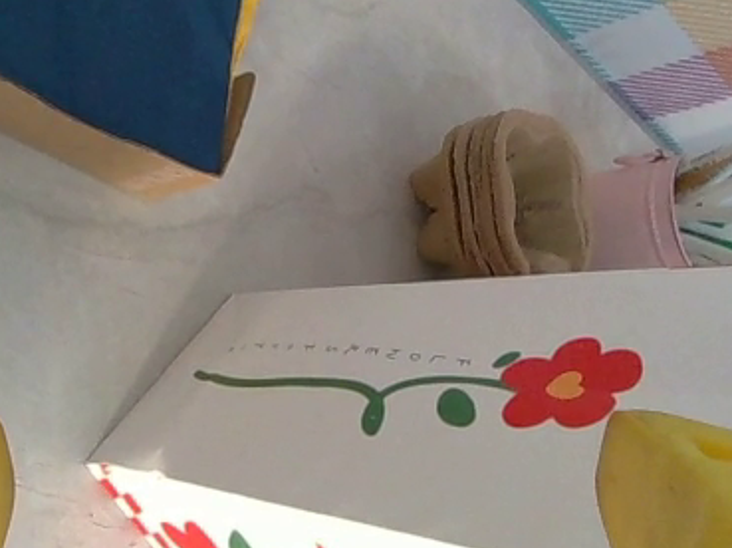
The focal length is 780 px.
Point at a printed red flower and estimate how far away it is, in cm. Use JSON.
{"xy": [574, 386], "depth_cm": 21.4}
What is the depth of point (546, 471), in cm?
19.3
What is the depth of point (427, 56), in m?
0.566
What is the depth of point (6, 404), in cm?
31.2
